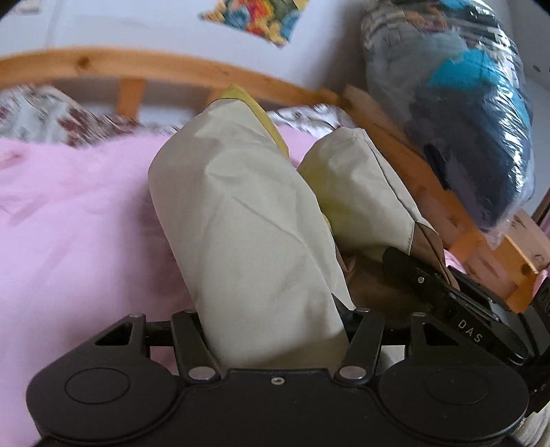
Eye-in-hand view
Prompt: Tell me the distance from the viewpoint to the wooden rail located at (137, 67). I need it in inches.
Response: 13.1 in

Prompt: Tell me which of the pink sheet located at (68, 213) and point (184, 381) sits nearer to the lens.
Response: Point (184, 381)

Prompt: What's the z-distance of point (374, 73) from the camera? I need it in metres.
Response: 0.493 m

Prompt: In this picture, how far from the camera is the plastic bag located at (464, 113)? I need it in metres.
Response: 0.336 m

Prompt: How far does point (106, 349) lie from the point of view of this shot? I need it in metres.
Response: 0.060 m

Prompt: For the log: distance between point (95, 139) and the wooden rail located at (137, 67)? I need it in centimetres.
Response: 15.1 cm

